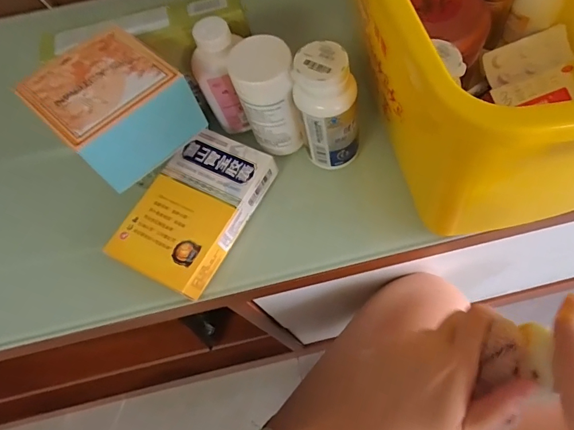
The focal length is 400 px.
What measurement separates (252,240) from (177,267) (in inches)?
3.17

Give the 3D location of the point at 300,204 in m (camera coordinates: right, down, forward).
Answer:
(0.015, -0.010, 0.402)

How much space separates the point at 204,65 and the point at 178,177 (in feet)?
0.31

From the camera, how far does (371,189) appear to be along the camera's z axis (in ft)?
1.36

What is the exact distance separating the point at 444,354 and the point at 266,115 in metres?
0.22

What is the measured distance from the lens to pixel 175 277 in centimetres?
32.2

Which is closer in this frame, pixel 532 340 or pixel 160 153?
pixel 532 340

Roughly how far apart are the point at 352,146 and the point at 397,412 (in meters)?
0.21

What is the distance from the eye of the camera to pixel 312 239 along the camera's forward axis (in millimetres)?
416

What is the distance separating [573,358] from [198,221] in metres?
0.28

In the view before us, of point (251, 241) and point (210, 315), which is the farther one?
point (210, 315)

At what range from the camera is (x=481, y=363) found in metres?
0.23

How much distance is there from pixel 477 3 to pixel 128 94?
0.28 m

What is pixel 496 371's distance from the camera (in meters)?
0.22

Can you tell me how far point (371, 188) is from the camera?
0.41m

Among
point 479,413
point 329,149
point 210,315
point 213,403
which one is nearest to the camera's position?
point 479,413

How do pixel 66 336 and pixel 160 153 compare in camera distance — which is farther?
pixel 66 336

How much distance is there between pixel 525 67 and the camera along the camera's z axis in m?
0.35

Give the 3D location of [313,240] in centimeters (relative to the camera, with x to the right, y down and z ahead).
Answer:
(2.9, 2.6, 41.6)

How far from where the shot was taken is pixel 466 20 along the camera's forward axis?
1.042 ft

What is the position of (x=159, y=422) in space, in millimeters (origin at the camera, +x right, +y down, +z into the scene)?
(-242, 404, 805)

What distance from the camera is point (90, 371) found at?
1.920ft

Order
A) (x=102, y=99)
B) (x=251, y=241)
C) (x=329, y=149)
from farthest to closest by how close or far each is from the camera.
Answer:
(x=251, y=241) > (x=329, y=149) > (x=102, y=99)
